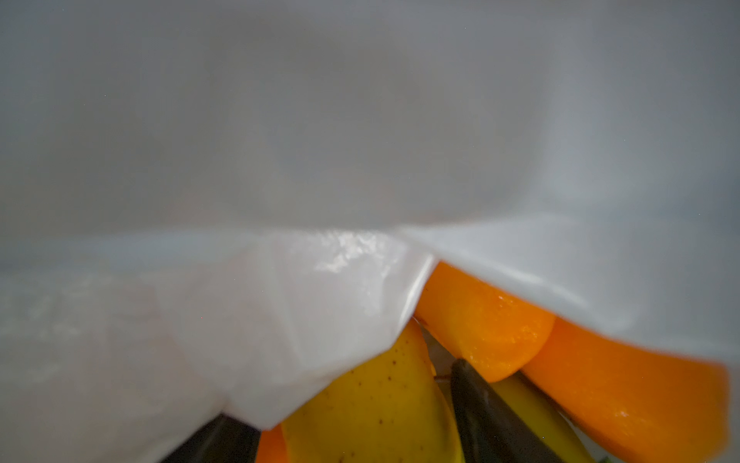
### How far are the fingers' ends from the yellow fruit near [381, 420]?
19 mm

